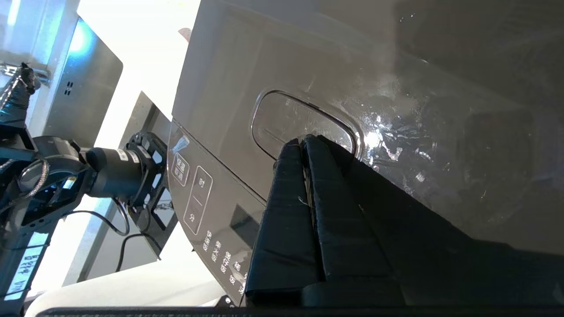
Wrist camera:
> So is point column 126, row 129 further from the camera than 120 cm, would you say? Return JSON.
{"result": false}
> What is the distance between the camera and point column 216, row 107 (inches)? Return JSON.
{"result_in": 7.3}
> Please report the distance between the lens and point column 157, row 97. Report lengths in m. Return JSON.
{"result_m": 0.570}
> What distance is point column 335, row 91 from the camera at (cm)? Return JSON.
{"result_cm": 13.3}
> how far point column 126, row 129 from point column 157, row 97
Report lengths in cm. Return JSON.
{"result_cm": 14.0}
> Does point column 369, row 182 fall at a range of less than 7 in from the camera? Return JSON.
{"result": true}
